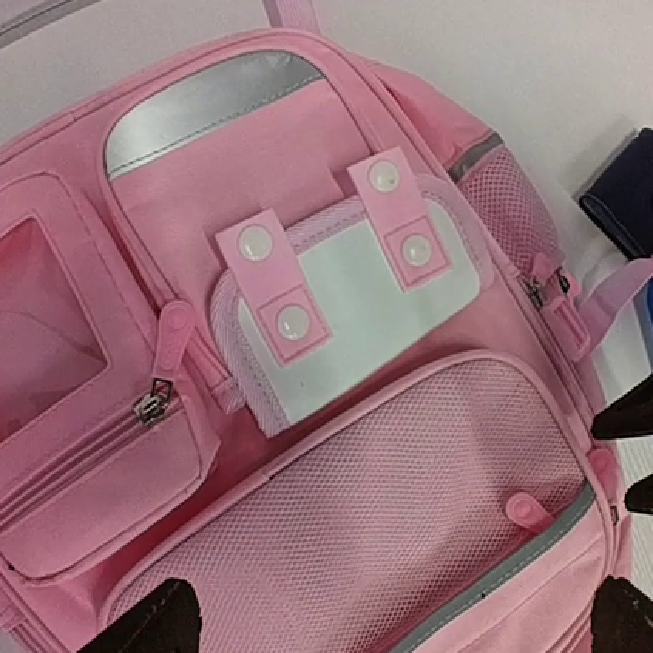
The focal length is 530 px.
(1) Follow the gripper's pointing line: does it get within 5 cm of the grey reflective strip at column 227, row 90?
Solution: Nope.
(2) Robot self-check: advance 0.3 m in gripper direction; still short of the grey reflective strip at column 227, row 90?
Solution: Nope.
